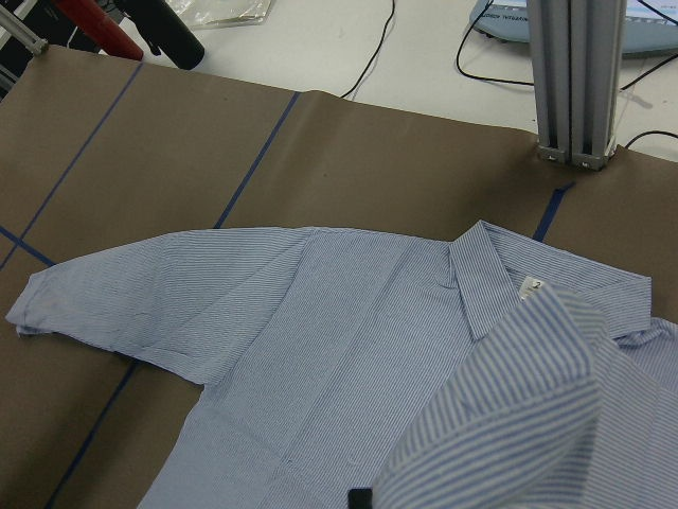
1. Can you tell how far pixel column 344, row 106 is from the camera in inches?
26.5 in
2. How far back from the lens is pixel column 387, row 312 in inches?
20.6 in
3. Does pixel column 404, row 467 sit beyond the 2.6 in mark from the camera?
Yes
4. What is the distance between the camera and pixel column 474, row 383 in inches?
6.4 in
5. How far away does pixel column 604, row 312 sit from the point where this was shot in inches?
17.0 in
6. How far is pixel column 140, row 341 from where the picture was taken in inches?
25.5 in
7. Looking at this photo, what's the depth of pixel column 213, row 181 in inches?
28.3 in
